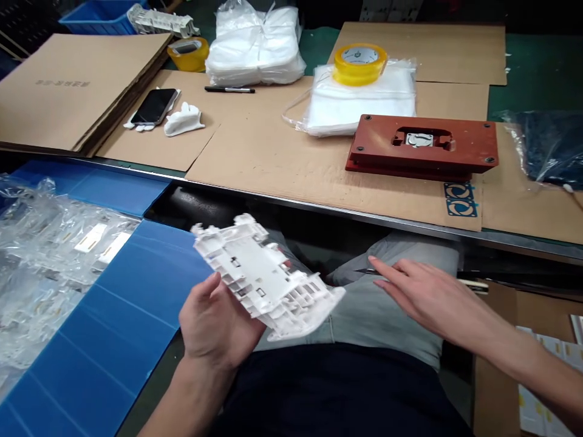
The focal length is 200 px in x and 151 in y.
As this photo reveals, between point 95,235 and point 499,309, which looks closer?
point 95,235

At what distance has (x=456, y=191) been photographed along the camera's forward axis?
13.70 inches

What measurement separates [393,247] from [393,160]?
0.27 meters

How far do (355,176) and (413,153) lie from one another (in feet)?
0.32

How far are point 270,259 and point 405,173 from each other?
11.84 inches

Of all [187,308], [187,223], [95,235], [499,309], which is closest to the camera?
[187,308]

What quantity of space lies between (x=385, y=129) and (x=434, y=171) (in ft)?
0.41

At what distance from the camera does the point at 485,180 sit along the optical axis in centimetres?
34.8

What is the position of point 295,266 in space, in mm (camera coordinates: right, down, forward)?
(11, 185, 564)

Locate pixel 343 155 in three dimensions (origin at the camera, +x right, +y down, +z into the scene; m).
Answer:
(0.104, -0.168, 0.392)

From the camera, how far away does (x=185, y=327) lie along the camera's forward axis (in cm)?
17.7

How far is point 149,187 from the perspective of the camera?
1.451 feet

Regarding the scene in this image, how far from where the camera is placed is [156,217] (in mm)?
1103

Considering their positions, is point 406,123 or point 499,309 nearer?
point 406,123

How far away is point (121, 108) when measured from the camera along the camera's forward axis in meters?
0.47

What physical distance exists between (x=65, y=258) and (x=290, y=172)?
1.855 feet

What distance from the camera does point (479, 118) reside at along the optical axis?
0.39 meters

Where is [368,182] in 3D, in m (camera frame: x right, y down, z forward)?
(0.142, -0.089, 0.364)

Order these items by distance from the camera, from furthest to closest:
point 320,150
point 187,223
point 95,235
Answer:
point 187,223 > point 95,235 > point 320,150

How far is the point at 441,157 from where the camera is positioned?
307 mm

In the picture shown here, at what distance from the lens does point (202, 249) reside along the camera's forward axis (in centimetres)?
21.9

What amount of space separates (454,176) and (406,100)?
25.5 cm

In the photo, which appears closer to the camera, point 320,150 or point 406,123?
point 406,123
